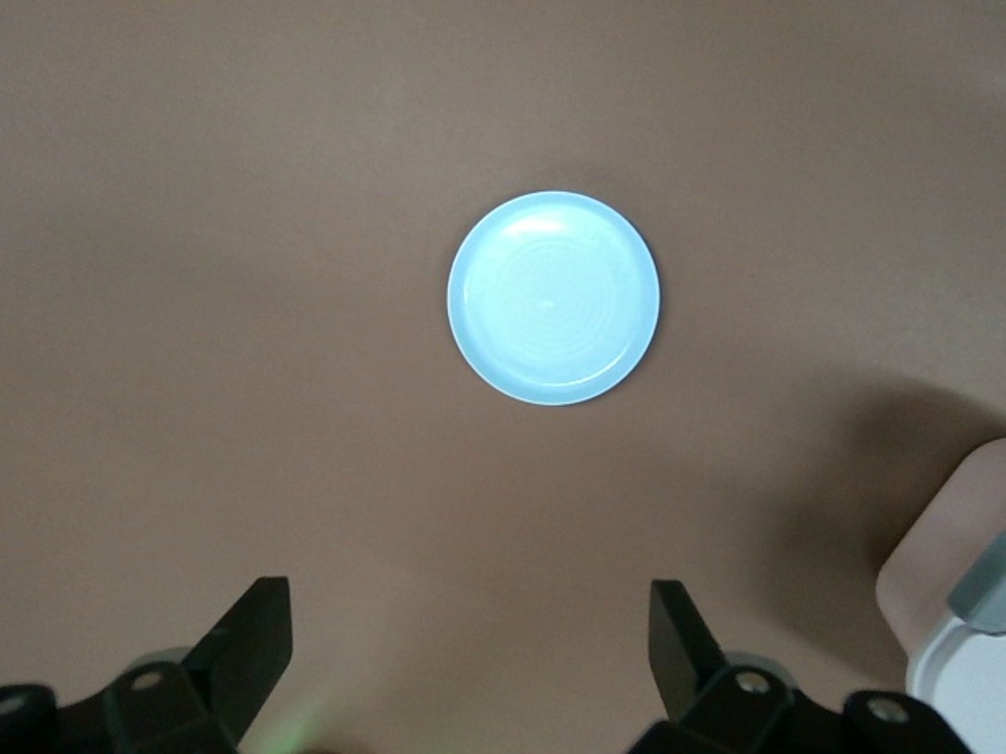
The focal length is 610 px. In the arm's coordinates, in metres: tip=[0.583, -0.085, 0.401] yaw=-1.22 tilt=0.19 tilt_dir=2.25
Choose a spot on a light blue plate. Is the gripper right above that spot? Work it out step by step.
Light blue plate: pixel (554, 289)
Going straight down, the gripper lands at: (575, 387)
Error right in the picture ≈ -0.019 m
Error up in the picture ≈ 0.088 m
Picture right, in the arm's axes = (cos(yaw), sin(yaw)) = (cos(-1.22), sin(-1.22)) = (0.344, -0.939)
Picture up, in the arm's axes = (-sin(yaw), cos(yaw)) = (0.939, 0.344)
Move = error right * picture right + error up * picture up = -0.019 * (0.344, -0.939) + 0.088 * (0.939, 0.344) = (0.076, 0.048) m
New position = tip + move = (0.583, -0.085) + (0.076, 0.048) = (0.659, -0.037) m
Length of the move = sqrt(0.076^2 + 0.048^2) = 0.090 m
Lined up (within 0.02 m)? 0.090 >= 0.02, so no
